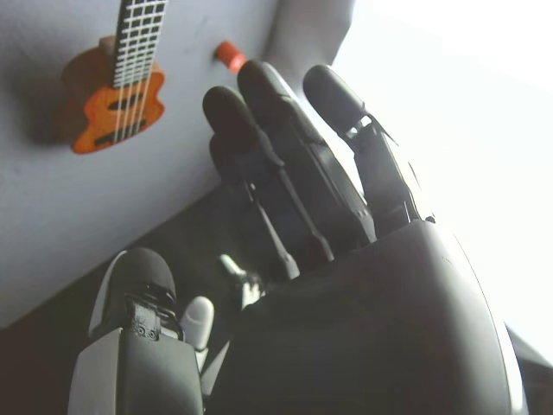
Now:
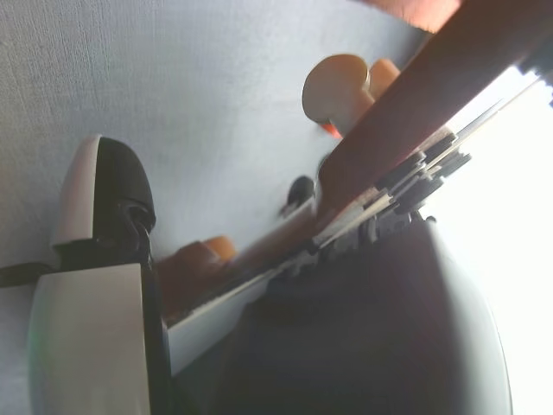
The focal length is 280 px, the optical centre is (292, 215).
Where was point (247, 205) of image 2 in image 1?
[174, 38]
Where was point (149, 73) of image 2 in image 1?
out of view
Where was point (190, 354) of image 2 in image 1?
[166, 205]
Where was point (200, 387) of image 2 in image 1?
[180, 235]
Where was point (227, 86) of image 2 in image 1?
out of view
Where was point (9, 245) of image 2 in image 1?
out of view
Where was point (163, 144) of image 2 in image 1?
out of view
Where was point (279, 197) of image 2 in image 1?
[207, 37]
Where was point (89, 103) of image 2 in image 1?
out of view
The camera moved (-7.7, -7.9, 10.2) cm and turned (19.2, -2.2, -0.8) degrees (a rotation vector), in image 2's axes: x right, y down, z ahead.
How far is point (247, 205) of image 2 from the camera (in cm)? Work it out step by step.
In image 1: (174, 38)
Lens distortion: small
Without the rotation = (174, 38) rotated by (-19.2, 2.2, 0.8) degrees = (203, 150)
Disparity in y = 150 − 205 = -55 px
Pixels from centre = 150 − 215 = -65 px
Depth = (focal length × move down − pixels from centre × move ahead) ÷ disparity = (280 × (-7.9) − (-65) × 10.2) ÷ (-55) = (-2212 − (-663)) ÷ (-55) = -1549 ÷ (-55) = 28.2 cm
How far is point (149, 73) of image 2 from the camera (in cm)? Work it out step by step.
In image 1: out of view, so can't triangulate
Depth by eye ≈ 12.3 cm
